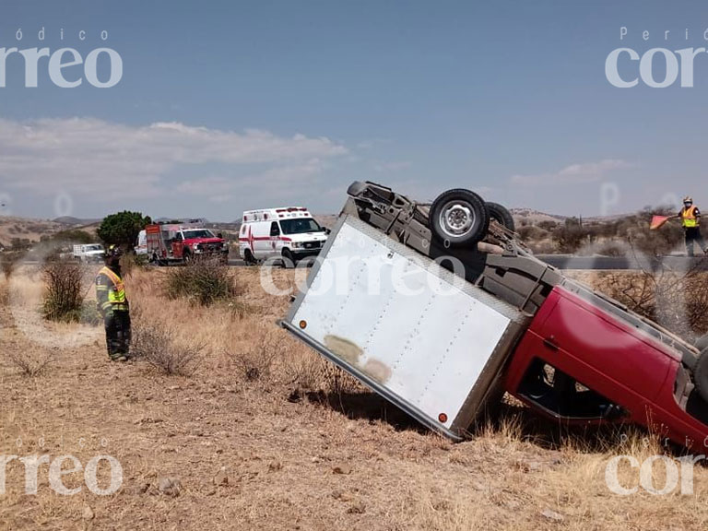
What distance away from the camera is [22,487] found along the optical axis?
5.34 meters

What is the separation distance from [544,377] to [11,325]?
10.4 metres

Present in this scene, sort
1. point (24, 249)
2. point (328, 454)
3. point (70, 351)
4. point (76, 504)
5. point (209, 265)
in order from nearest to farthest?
point (76, 504), point (328, 454), point (70, 351), point (209, 265), point (24, 249)

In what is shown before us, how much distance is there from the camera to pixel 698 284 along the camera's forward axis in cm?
1159

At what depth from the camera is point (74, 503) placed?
506 centimetres

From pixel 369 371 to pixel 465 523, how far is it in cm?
246

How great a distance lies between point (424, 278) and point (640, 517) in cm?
293

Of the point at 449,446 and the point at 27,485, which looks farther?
the point at 449,446

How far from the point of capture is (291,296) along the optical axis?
62.3 ft

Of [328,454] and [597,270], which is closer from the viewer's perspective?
[328,454]

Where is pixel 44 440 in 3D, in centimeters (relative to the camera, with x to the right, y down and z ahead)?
(-284, 160, 643)

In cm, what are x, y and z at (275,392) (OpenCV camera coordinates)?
(-99, 160, 878)

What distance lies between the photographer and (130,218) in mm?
54157

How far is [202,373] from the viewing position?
980 cm

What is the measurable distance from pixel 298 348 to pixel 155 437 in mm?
4812

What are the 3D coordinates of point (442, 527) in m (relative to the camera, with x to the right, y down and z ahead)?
(0.62, 1.84, 4.89)

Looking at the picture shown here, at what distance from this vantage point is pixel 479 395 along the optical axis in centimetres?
677

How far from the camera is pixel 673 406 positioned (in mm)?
6231

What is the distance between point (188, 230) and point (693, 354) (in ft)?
101

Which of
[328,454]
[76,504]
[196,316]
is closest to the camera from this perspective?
[76,504]

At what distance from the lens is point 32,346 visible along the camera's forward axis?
11526 millimetres

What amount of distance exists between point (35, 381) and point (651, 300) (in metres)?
9.20
